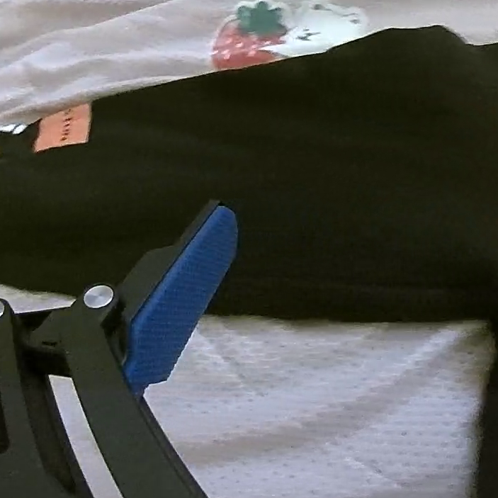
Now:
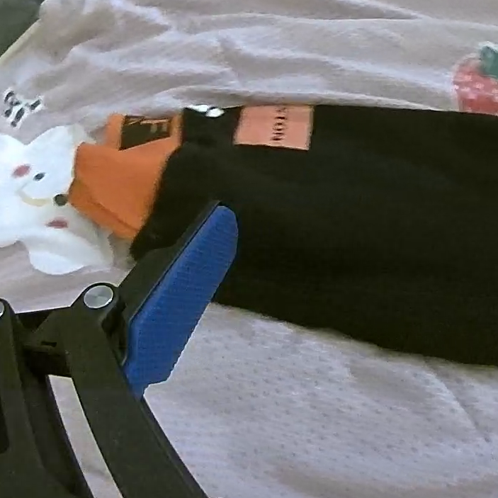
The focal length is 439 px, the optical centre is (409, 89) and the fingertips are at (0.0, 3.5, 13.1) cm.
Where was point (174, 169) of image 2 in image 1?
out of view
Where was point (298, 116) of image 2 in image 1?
[80, 114]
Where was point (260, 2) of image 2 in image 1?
[54, 21]
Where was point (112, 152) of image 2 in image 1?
out of view
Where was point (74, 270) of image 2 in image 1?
out of view
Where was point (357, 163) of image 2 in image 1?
[130, 142]
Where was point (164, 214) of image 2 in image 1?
out of view
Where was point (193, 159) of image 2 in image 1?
[2, 172]
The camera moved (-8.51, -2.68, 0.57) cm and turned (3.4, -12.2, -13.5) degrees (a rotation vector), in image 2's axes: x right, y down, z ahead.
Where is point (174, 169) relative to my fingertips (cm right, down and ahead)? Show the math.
Match in image 1: out of view, so can't triangulate
Estimated depth ≈ 18.2 cm
Right of the camera ≈ -11.0 cm
Down from the camera ≈ 3.7 cm
From the fingertips = (right, down, depth) − fingertips = (-11.0, 3.7, 18.2) − (0.0, 3.5, 13.1) = (-11.0, 0.2, 5.1) cm
Would closing now pinch that exact spot? no
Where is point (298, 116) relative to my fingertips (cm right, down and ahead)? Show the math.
Match in image 1: (80, 114)
Lens distortion: too large to triangulate
Estimated depth ≈ 23.6 cm
Right of the camera = (x − centre x) × depth ÷ focal length = (298 − 409) × 23.6 ÷ 439 = -6.0 cm
Down from the camera = (y − centre y) × depth ÷ focal length = (116 − 89) × 23.6 ÷ 439 = 1.5 cm
From the fingertips = (right, down, depth) − fingertips = (-6.0, 1.5, 23.6) − (0.0, 3.5, 13.1) = (-6.0, -2.0, 10.5) cm
Would closing now pinch that exact spot? no
